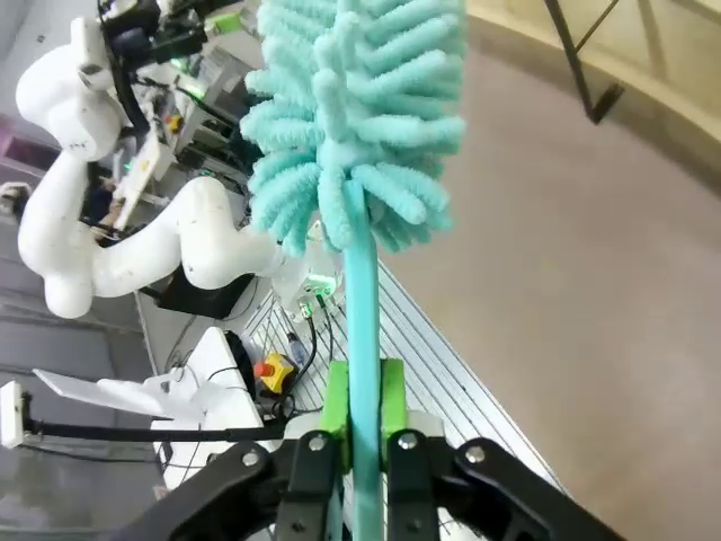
estimated depth of the duster near x=356, y=124 (cm) = 11
the surface at x=659, y=212 z distance from camera (cm) = 46
far object the surface at x=304, y=121 vs the surface at x=480, y=124 = surface at x=480, y=124
the surface at x=484, y=454 observed depth (cm) = 9
distance camera to the surface at x=26, y=289 (cm) = 276
camera-to-surface at x=615, y=142 distance (cm) = 52
the surface at x=222, y=393 z-depth (cm) = 100
